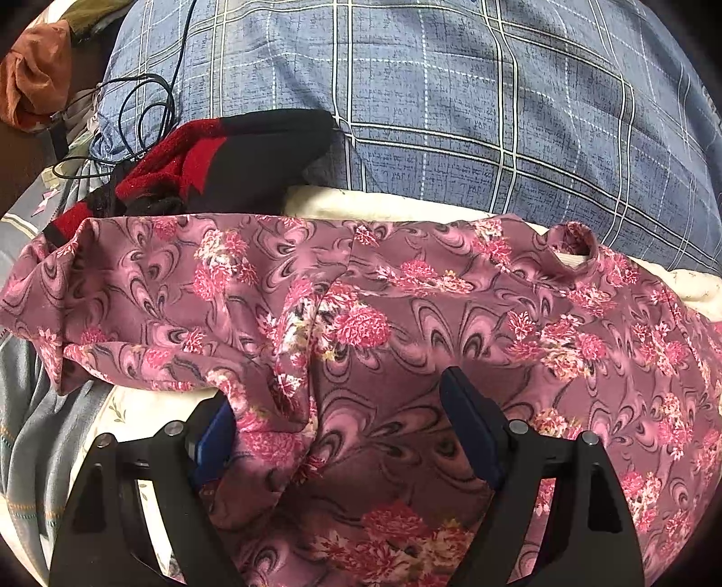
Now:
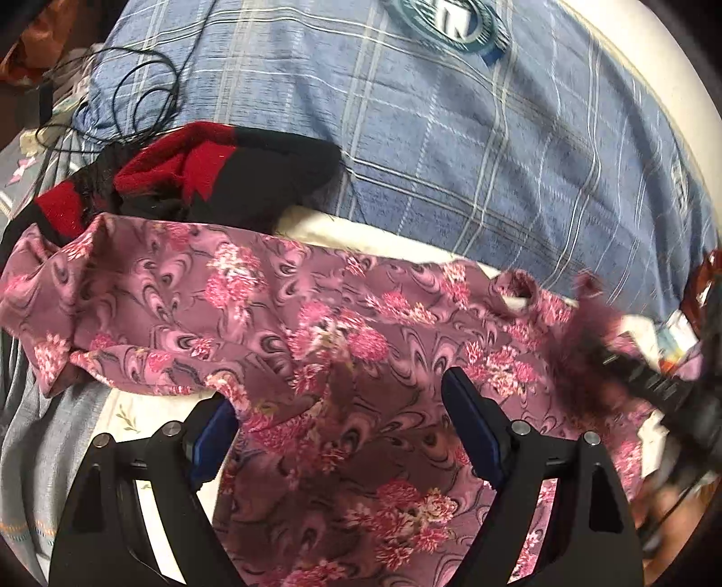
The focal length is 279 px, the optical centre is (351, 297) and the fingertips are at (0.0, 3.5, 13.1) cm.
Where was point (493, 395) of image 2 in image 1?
[546, 380]
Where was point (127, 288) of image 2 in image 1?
[117, 284]
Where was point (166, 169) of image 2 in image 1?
[163, 171]
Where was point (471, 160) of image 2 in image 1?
[484, 99]
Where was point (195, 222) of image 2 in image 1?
[185, 213]
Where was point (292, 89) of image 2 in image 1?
[275, 71]
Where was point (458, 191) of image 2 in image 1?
[477, 136]
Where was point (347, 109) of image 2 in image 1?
[333, 75]
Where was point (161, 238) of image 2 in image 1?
[146, 229]
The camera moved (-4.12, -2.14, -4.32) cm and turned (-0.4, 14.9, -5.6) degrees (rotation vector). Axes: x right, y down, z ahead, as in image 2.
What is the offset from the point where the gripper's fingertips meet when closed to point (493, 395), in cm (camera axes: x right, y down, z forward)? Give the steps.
In image 1: (546, 380)
Lens distortion: too large to triangulate
Depth by eye ~ 17.9 cm
Right of the camera ~ 10.5 cm
Down from the camera ~ 7.3 cm
From the fingertips = (right, down, depth) - fingertips = (10.5, 7.3, 17.9) - (0.0, 3.5, 13.1) = (10.5, 3.8, 4.8) cm
Would closing now pinch that exact spot? no
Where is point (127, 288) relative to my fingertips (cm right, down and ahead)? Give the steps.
In image 1: (117, 284)
Lens distortion: too large to triangulate
Depth by eye ~ 14.2 cm
Right of the camera ~ -15.0 cm
Down from the camera ~ -0.6 cm
From the fingertips = (right, down, depth) - fingertips = (-15.0, -0.6, 14.2) - (0.0, 3.5, 13.1) = (-15.0, -4.1, 1.1) cm
Would closing now pinch that exact spot? no
